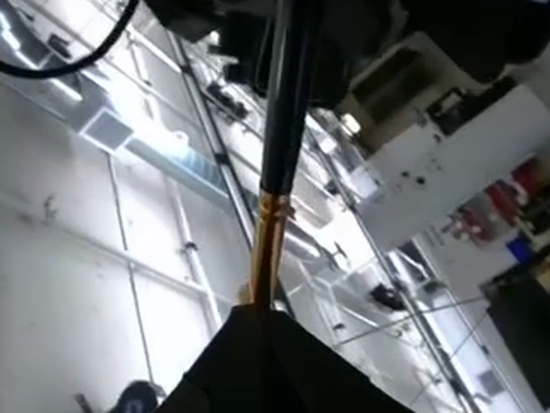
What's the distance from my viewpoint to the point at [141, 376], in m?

3.08 m.

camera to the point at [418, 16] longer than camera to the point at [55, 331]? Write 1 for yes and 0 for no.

0

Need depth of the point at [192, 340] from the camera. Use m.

3.67 m.

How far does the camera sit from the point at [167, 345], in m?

3.42 m.

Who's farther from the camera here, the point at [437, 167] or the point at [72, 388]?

The point at [437, 167].

